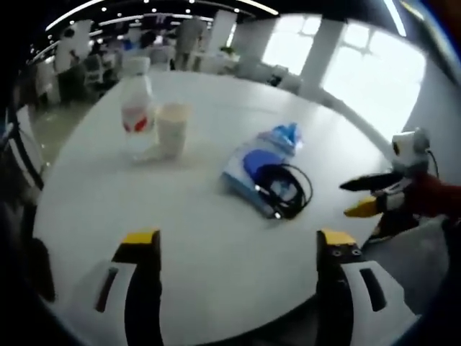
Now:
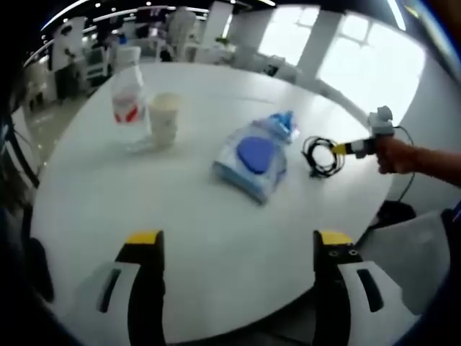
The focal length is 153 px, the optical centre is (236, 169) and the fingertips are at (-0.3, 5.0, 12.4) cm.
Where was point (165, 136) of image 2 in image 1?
[173, 147]
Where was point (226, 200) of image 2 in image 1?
[233, 210]
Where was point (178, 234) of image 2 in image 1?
[182, 241]
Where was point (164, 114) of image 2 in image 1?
[173, 126]
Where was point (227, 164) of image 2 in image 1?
[235, 176]
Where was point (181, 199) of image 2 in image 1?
[189, 209]
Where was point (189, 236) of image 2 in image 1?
[193, 244]
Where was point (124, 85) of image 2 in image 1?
[133, 95]
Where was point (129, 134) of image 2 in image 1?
[136, 143]
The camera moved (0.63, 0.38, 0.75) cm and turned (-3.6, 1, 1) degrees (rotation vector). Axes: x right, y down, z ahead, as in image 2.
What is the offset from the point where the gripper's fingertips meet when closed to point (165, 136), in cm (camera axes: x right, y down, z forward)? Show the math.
Match in image 1: (173, 147)
Lens distortion: small
Without the rotation = (173, 147) rotated by (3.6, -1, -1) degrees = (169, 138)
Disparity in x = 169 - 165 = 4 px, too small to triangulate
Depth by eye ~ 23.5 cm
Right of the camera ~ -12.1 cm
Down from the camera ~ -5.6 cm
From the fingertips = (right, down, depth) - fingertips = (-12.1, -5.6, 23.5) - (-0.3, 5.0, 12.4) = (-11.8, -10.6, 11.1) cm
If I closed now, would that point be between the fingertips? no
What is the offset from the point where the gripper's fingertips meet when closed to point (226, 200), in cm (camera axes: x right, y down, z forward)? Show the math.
Match in image 1: (233, 210)
Lens distortion: small
Without the rotation = (233, 210) rotated by (3.6, -1, -1) degrees = (231, 200)
Disparity in x = 231 - 226 = 5 px, too small to triangulate
Depth by eye ~ 21.9 cm
Right of the camera = (x - centre x) * depth / focal length = (226 - 236) * 21.9 / 153 = -1.4 cm
Down from the camera = (y - centre y) * depth / focal length = (200 - 169) * 21.9 / 153 = 4.4 cm
From the fingertips = (right, down, depth) - fingertips = (-1.4, 4.4, 21.9) - (-0.3, 5.0, 12.4) = (-1.1, -0.6, 9.5) cm
If I closed now, would that point be between the fingertips? no
